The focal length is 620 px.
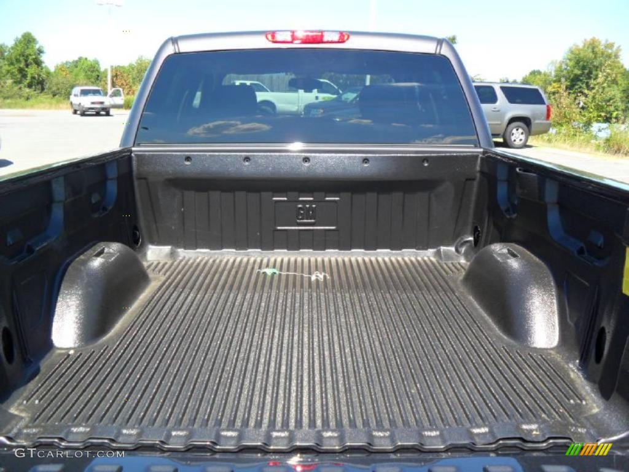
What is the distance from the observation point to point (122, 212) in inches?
129

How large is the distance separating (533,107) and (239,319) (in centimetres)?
1862

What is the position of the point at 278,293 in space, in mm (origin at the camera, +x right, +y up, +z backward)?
(-178, -285, -3074)

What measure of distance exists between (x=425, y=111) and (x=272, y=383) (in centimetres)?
196

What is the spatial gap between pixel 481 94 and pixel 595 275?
59.5ft

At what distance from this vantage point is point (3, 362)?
6.61 feet

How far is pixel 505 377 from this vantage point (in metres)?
2.25

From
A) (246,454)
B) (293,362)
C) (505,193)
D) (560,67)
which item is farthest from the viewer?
(560,67)

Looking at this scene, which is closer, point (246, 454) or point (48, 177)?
point (246, 454)

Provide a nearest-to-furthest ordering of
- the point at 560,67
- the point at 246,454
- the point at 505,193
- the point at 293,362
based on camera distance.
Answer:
the point at 246,454 < the point at 293,362 < the point at 505,193 < the point at 560,67

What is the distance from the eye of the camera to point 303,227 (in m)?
3.51

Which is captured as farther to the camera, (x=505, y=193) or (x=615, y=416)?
(x=505, y=193)

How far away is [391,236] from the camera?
138 inches

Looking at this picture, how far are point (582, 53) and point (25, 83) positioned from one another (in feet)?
164

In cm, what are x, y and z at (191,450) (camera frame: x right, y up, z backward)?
(-36, -63, -181)

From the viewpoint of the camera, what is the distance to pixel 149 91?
3.43 meters

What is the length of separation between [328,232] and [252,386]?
146cm

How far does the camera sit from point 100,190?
304 cm

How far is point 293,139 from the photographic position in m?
3.42

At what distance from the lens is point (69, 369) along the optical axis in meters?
2.29

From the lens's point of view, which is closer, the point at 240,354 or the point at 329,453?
the point at 329,453

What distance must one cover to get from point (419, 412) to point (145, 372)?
3.29 ft

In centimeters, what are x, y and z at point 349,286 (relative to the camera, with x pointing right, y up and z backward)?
(18, -26, -317)
